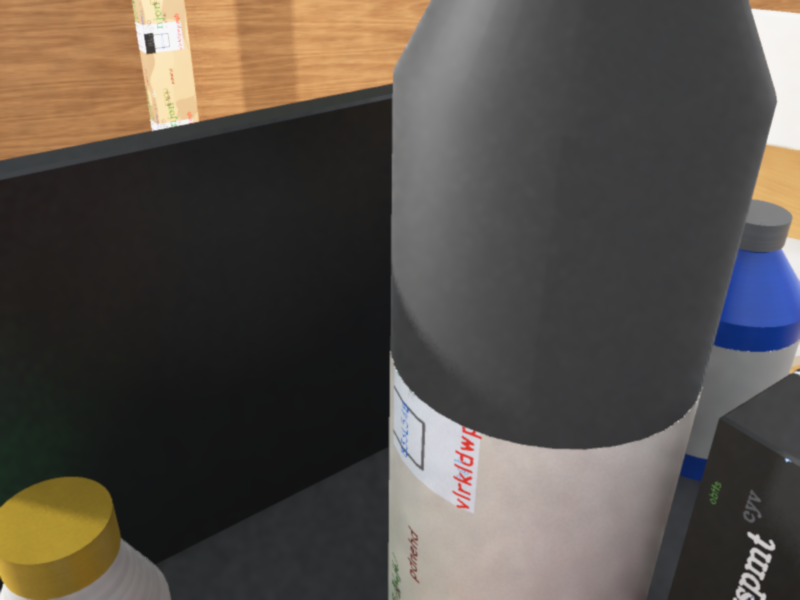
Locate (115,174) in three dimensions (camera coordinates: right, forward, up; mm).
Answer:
(-77, 212, 34)

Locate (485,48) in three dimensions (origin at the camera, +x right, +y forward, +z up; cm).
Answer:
(1.7, 15.5, 5.0)

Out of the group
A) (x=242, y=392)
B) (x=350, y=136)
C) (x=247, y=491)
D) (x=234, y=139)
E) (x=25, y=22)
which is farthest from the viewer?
(x=25, y=22)

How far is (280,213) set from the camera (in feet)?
0.850

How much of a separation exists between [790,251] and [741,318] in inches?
46.86

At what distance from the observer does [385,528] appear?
14.48 inches

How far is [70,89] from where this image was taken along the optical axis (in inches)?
104.45

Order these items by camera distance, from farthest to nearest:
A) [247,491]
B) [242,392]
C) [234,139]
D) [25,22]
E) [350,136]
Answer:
[25,22] → [247,491] → [242,392] → [350,136] → [234,139]

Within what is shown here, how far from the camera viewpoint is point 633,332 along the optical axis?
17.1 centimetres

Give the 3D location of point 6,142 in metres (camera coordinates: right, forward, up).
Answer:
(-1.355, 2.681, 0.542)

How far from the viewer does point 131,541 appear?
0.324m

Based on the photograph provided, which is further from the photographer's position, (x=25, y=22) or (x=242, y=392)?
(x=25, y=22)

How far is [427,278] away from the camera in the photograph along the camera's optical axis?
0.183 meters

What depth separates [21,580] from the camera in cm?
19.2

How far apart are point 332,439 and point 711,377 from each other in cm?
18.2

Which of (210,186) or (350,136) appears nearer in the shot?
(210,186)

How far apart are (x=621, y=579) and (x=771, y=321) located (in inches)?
7.09

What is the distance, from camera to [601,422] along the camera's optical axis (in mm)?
183

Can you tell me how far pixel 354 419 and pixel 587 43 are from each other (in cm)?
25.8

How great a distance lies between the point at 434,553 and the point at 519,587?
0.026 meters

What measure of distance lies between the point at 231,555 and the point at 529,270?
0.247m

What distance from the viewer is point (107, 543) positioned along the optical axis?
201 mm
